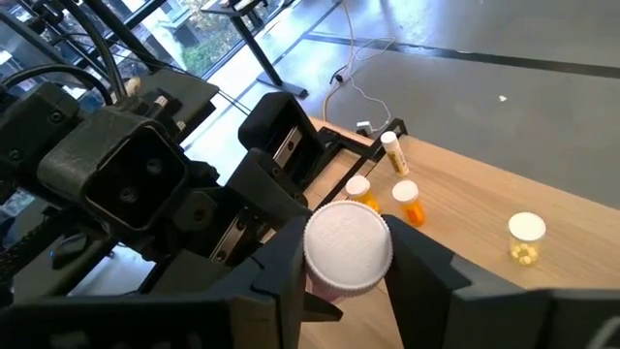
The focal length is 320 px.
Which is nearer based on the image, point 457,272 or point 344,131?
point 457,272

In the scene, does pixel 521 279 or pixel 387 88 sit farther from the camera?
pixel 387 88

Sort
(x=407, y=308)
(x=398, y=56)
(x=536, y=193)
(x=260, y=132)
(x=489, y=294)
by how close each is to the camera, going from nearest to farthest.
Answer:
(x=489, y=294), (x=407, y=308), (x=260, y=132), (x=536, y=193), (x=398, y=56)

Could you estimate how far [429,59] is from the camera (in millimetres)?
2101

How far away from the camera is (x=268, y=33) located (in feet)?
11.587

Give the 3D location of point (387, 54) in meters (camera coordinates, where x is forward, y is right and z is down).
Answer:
(2.332, 0.533, -0.890)

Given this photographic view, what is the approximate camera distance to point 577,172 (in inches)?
50.64

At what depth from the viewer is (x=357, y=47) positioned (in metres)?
2.573

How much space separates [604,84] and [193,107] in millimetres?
1795

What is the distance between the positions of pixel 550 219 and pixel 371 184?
202 mm

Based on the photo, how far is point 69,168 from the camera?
0.435 ft

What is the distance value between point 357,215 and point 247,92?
3.050m

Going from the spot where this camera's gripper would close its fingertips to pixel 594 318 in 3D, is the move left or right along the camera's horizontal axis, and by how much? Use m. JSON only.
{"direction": "right", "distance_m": 0.021}

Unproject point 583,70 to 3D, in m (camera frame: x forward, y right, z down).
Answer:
(1.547, 1.326, -0.518)

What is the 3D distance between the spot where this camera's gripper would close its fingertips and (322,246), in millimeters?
24

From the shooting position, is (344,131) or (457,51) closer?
(344,131)

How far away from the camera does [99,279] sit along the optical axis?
2283 millimetres

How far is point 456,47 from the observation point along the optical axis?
205.0 cm

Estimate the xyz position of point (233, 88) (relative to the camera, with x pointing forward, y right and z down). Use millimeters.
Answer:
(3125, -817, -854)

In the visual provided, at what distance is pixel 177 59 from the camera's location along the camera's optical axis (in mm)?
3404

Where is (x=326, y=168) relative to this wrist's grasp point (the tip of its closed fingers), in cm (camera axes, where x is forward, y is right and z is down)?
(58.4, 1.3, -3.3)

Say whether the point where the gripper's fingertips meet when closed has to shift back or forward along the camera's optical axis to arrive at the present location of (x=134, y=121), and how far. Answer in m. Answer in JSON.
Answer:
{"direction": "forward", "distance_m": 0.033}

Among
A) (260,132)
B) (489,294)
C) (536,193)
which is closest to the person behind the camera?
(489,294)

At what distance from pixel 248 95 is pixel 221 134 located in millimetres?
459

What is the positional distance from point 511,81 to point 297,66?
67.69 inches

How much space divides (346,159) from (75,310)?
65.8 centimetres

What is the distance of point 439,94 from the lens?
1.874 m
